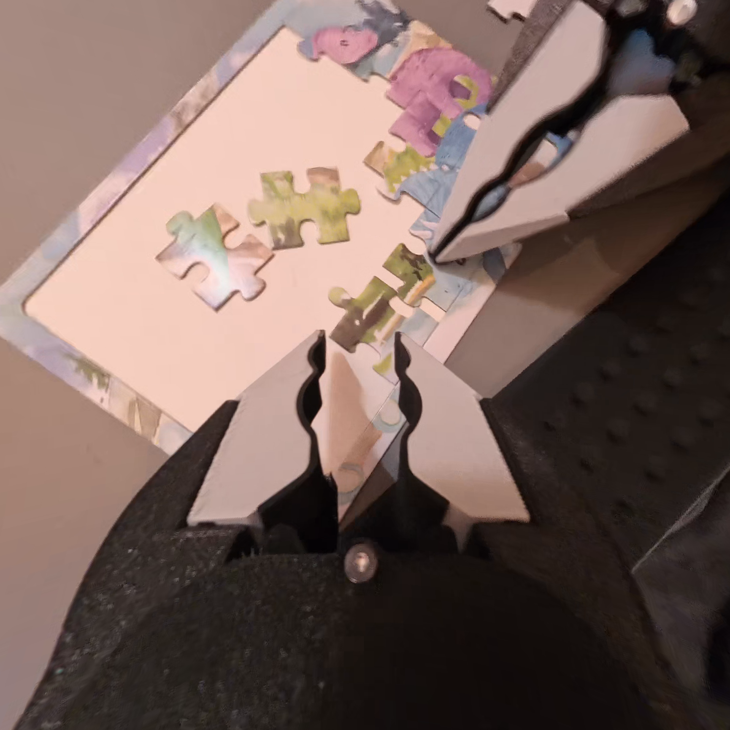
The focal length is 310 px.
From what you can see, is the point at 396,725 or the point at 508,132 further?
the point at 508,132

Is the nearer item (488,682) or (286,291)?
(488,682)

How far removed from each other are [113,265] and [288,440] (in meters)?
0.166

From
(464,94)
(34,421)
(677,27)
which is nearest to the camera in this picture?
(677,27)

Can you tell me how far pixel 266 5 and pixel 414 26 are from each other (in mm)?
95

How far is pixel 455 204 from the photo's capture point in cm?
15.5

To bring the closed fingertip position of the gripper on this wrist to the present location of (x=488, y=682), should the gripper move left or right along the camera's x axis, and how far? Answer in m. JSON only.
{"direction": "right", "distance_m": 0.016}

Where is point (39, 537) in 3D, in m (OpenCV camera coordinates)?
(-0.160, 0.085, 0.151)

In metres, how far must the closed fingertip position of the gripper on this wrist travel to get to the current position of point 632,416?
0.145

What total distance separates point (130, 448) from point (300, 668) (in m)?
0.164

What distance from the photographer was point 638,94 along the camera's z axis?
0.119 meters

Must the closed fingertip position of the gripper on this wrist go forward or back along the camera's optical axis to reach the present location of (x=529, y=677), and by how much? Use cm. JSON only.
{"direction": "back", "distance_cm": 11.3}

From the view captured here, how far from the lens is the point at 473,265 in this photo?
0.611ft

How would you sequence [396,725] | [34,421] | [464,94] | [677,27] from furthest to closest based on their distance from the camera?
1. [464,94]
2. [34,421]
3. [677,27]
4. [396,725]

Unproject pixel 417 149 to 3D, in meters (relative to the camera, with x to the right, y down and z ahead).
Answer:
(0.033, -0.135, 0.191)

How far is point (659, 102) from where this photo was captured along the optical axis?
109 millimetres

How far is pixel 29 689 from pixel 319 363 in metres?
0.210

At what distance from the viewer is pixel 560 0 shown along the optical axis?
4.48 inches

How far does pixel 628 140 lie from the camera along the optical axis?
0.116m

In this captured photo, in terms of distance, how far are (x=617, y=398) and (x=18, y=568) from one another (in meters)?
0.312

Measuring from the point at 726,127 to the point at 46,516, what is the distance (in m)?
0.324

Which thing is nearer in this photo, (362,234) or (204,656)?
(204,656)

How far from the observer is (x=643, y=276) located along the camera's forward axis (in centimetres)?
18.5

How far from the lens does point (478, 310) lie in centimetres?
18.3

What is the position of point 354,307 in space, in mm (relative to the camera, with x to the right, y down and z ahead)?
(-6, -34, 178)

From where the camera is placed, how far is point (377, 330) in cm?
17.7

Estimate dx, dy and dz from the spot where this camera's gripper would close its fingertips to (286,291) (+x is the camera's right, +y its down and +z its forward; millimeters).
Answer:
(-45, -28, 23)
